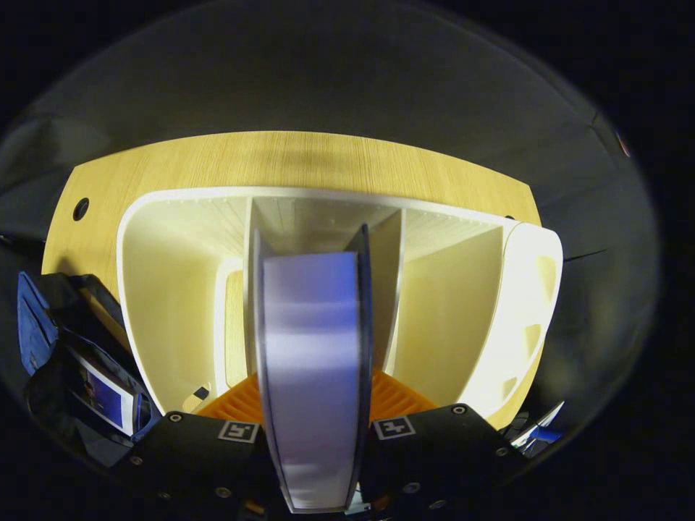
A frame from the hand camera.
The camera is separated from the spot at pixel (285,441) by 2.7 inches.
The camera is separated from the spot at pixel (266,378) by 3.2 inches.
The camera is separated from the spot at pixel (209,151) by 11.0 inches.
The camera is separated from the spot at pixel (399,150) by 12.9 inches.
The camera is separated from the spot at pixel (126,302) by 3.9 inches.
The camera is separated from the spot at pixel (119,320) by 7.7 inches.
